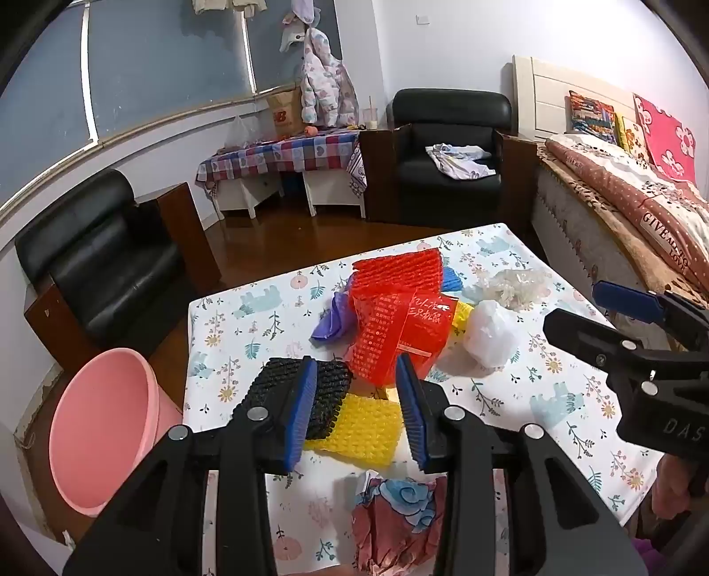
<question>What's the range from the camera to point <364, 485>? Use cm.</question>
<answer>14.2 centimeters</answer>
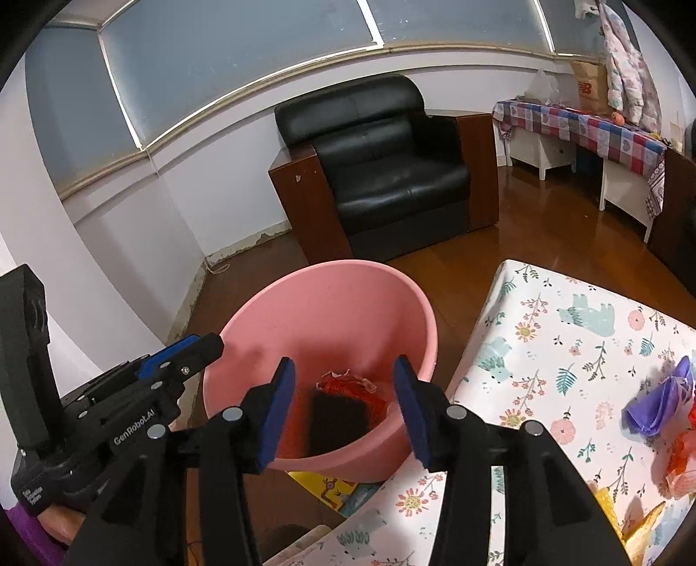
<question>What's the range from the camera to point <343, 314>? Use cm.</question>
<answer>33.7 centimeters</answer>
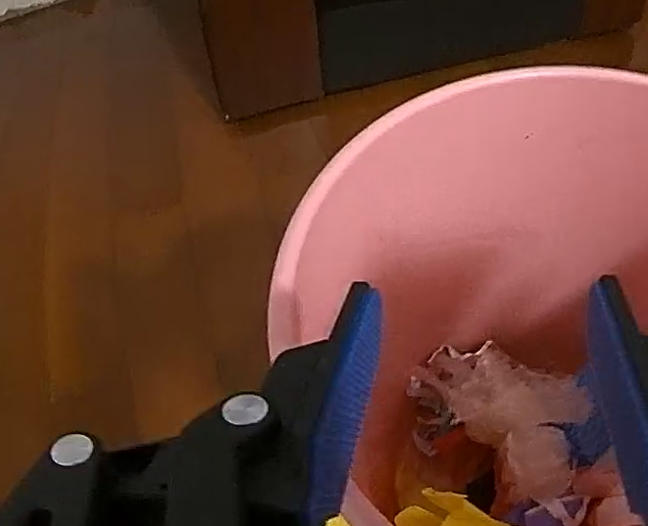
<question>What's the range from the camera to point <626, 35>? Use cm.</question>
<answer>111.7 centimeters</answer>
